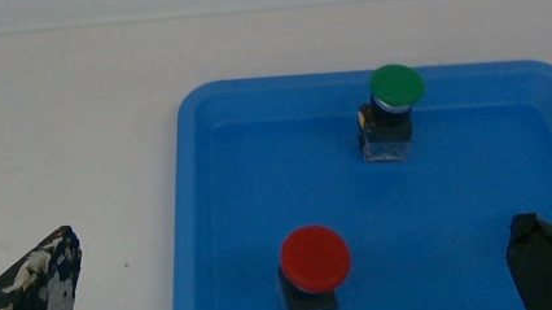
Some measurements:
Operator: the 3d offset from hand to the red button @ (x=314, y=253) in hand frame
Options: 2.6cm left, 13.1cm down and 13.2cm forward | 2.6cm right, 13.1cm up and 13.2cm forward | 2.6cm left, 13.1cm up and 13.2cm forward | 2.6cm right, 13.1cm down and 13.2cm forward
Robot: 2.6cm right, 13.1cm down and 13.2cm forward
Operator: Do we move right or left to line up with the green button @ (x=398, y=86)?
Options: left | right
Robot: right
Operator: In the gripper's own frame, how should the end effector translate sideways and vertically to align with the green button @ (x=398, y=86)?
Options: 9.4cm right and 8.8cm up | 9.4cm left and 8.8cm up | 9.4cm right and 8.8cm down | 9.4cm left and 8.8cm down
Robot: 9.4cm right and 8.8cm down
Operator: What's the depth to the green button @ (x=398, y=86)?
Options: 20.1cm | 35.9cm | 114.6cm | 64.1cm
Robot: 35.9cm
